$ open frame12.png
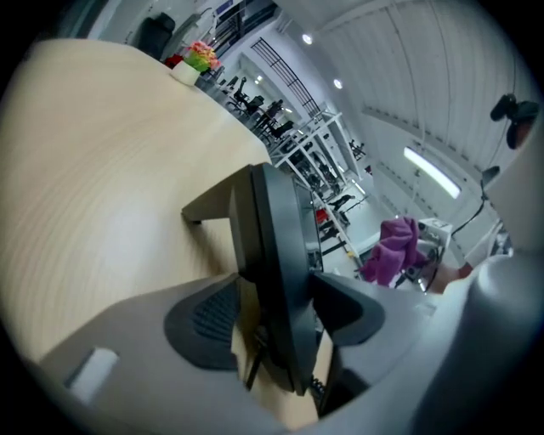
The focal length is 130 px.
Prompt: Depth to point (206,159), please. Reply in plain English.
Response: Relative to the camera, point (206,159) sits at a depth of 20.3 centimeters.

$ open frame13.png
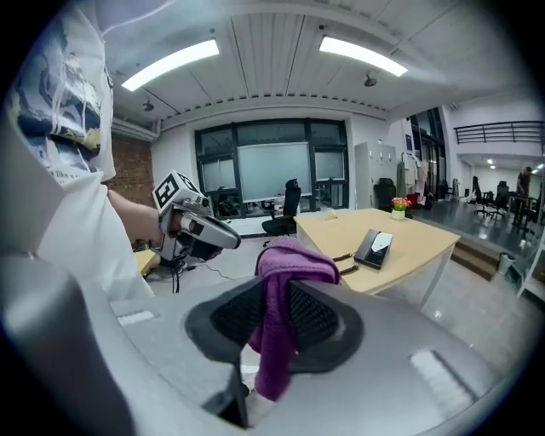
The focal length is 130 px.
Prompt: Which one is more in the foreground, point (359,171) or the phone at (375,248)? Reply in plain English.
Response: Of point (359,171) and the phone at (375,248), the one in front from the camera's view is the phone at (375,248).

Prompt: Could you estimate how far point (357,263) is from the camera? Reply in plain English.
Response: From the viewpoint of this photo, point (357,263) is 46.3 centimeters away.

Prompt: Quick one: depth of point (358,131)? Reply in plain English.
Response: Looking through the camera, point (358,131) is about 227.9 centimeters away.

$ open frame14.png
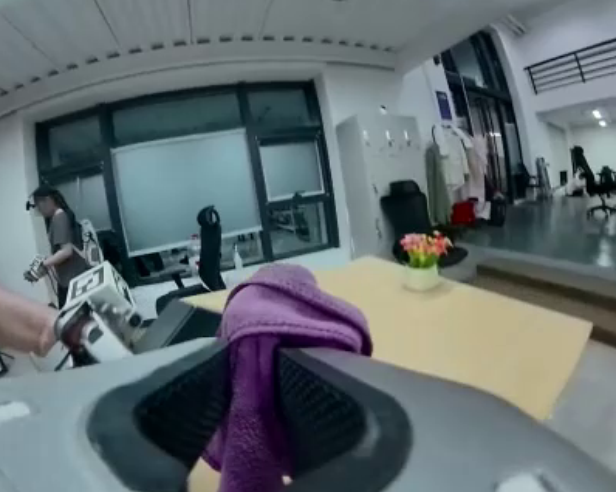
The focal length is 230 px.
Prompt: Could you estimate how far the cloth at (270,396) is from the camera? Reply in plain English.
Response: Measured from the camera, the cloth at (270,396) is 9.4 centimeters away.

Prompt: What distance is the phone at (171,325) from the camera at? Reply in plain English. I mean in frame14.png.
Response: The camera sees the phone at (171,325) at a depth of 21.1 centimeters.

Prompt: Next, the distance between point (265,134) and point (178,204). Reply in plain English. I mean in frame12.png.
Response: The Euclidean distance from point (265,134) to point (178,204) measures 470.1 centimeters.

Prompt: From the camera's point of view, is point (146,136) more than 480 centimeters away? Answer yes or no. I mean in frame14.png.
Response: No.

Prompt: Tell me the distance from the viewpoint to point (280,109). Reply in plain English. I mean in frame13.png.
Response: In camera coordinates, point (280,109) has a depth of 211.2 centimeters.

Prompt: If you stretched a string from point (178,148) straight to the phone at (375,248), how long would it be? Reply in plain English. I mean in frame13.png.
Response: Point (178,148) and the phone at (375,248) are 334.7 centimeters apart.

